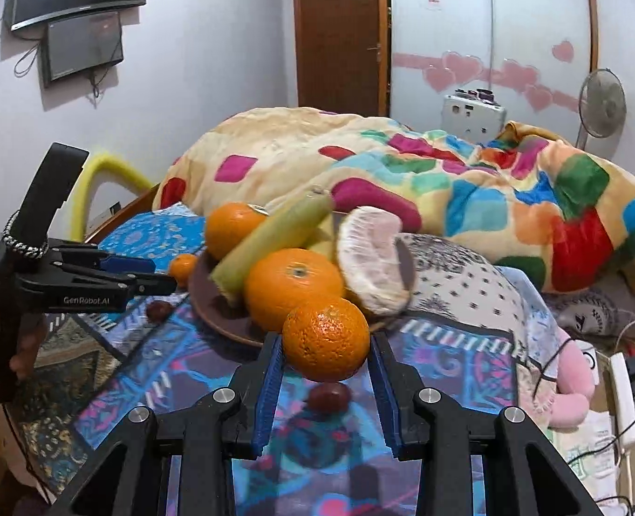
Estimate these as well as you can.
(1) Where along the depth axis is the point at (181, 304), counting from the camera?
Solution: Around 23.4 cm.
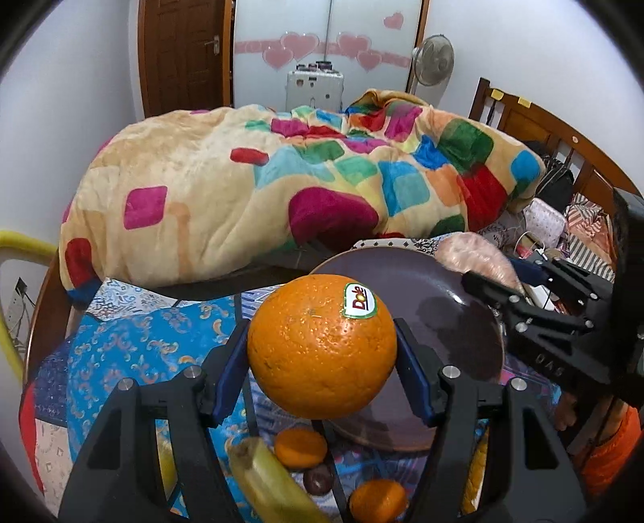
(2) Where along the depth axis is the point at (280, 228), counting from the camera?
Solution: Around 35.8 cm.
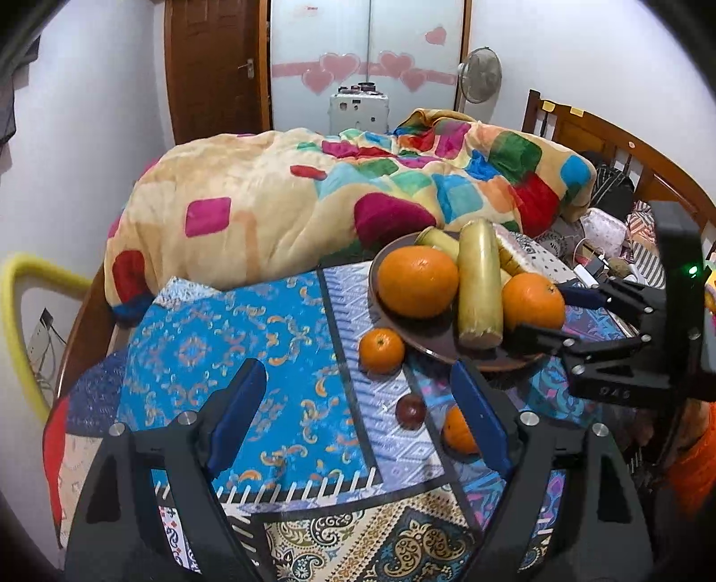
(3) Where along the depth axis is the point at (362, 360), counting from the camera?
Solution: Around 19.5 cm.
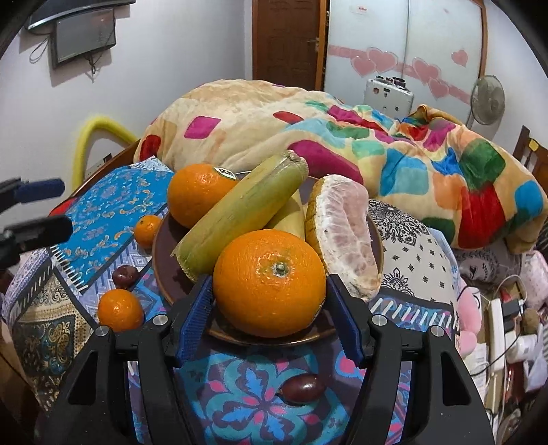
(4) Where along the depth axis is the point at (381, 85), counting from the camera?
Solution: Around 109.6 cm.
